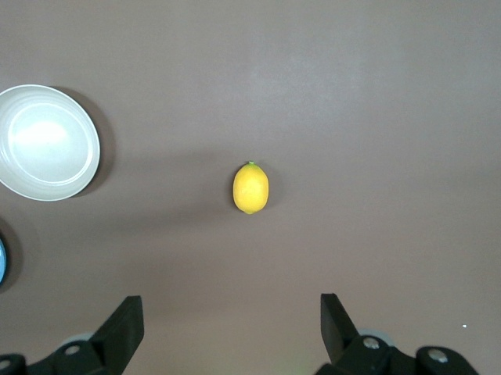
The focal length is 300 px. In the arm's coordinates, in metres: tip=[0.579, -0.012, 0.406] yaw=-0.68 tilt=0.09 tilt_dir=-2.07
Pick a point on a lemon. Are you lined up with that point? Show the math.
Lemon: at (251, 180)
Where the gripper would land: (240, 180)
Offset right in the image: about 0.019 m
Offset up in the image: about 0.002 m
Image right, in the arm's axes = (cos(yaw), sin(yaw)) = (cos(-0.68), sin(-0.68)) = (0.778, -0.629)
Image up, in the arm's axes = (-sin(yaw), cos(yaw)) = (0.629, 0.778)
Move = offset right * image right + offset up * image up = 0.019 * (0.778, -0.629) + 0.002 * (0.629, 0.778) = (0.016, -0.010) m
Goal = tip + move = (0.579, -0.012) + (0.016, -0.010) = (0.595, -0.022) m
Length of the move = sqrt(0.016^2 + (-0.010)^2) = 0.019 m
Lined up (within 0.02 m)? 0.019 < 0.02, so yes
